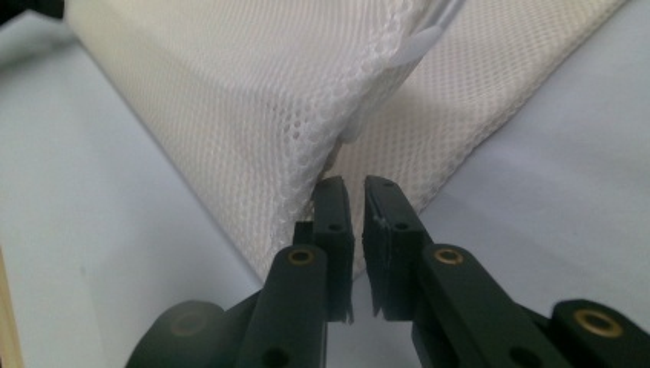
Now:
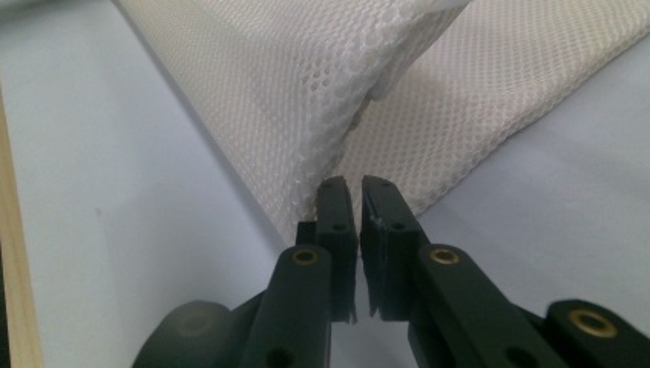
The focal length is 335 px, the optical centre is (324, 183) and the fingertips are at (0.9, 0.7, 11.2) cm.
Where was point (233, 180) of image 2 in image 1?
[217, 226]
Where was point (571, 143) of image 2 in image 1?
[537, 144]
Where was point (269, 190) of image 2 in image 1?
[253, 233]
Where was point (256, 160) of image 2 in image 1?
[239, 204]
